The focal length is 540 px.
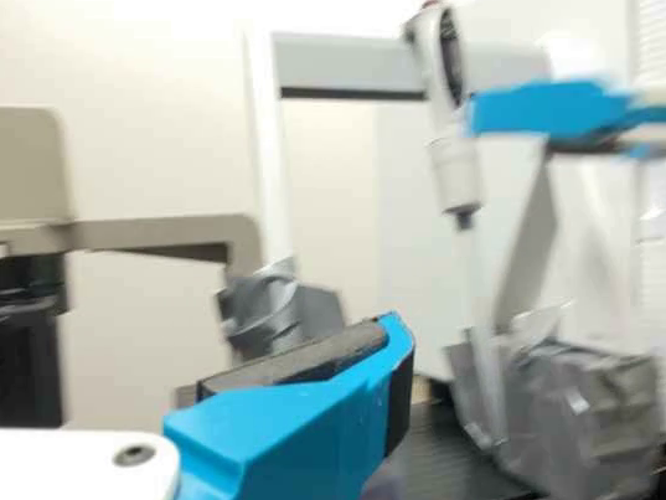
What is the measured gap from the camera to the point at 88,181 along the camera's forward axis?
35.95 inches

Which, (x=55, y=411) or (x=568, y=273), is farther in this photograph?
(x=568, y=273)

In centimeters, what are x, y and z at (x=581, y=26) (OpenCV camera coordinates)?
(22.3, -20.1, 49.5)

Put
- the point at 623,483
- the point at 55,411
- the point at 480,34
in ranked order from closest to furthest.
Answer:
the point at 55,411, the point at 623,483, the point at 480,34

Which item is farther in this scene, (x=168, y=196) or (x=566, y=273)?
(x=168, y=196)

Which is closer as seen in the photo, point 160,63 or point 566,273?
point 566,273

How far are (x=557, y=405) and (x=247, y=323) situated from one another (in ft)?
0.83

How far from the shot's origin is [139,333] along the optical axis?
994mm

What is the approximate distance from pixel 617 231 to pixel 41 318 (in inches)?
16.51

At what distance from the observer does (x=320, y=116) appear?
1073 mm

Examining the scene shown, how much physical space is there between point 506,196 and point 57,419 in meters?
0.45

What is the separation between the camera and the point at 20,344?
318 mm

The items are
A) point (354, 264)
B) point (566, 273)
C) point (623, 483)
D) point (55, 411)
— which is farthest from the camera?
point (354, 264)

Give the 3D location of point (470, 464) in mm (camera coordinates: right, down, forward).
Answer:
(128, 201, 506)

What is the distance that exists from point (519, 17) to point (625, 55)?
0.12m

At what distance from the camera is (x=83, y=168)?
0.91 metres

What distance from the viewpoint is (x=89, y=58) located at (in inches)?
35.92

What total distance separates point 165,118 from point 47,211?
2.206ft

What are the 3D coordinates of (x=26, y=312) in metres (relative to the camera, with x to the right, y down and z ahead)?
(-0.157, 0.032, 0.279)

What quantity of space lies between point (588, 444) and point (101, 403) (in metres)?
0.85

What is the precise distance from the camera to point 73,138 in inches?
35.68

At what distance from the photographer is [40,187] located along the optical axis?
32.0 centimetres

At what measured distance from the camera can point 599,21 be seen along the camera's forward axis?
1.580 feet
